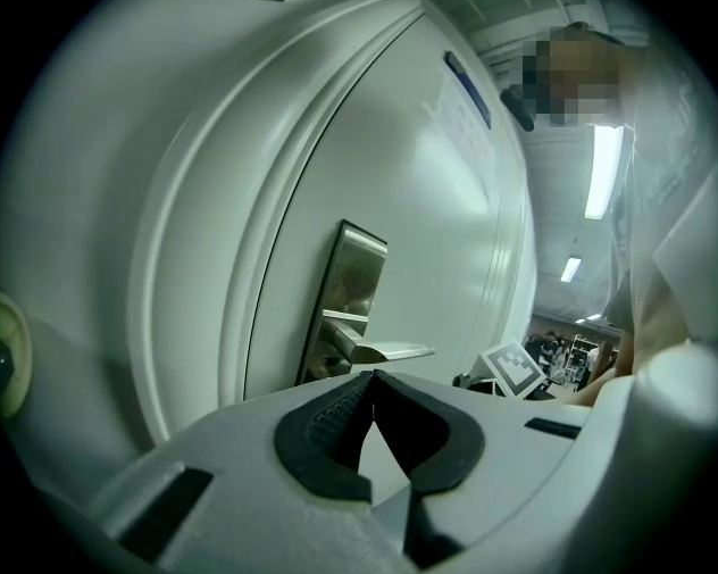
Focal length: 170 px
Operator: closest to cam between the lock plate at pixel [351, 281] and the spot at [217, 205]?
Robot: spot at [217, 205]
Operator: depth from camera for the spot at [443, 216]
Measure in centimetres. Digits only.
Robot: 28.7
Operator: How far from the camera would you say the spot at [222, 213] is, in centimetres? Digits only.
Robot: 11.0
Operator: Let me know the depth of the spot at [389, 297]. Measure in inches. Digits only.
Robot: 9.7
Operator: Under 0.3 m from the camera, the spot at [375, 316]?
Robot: Yes
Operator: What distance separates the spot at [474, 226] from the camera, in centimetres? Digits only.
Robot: 36.6
